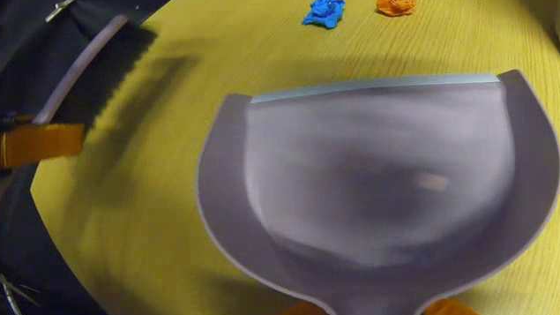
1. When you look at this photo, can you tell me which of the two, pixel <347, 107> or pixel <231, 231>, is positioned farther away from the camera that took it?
pixel <347, 107>
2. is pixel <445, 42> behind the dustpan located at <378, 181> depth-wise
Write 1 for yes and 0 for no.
1
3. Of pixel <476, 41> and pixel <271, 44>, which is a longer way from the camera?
pixel <271, 44>
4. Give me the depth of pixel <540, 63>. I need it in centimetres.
about 15.7 cm
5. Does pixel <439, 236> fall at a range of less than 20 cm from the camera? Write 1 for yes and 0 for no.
1
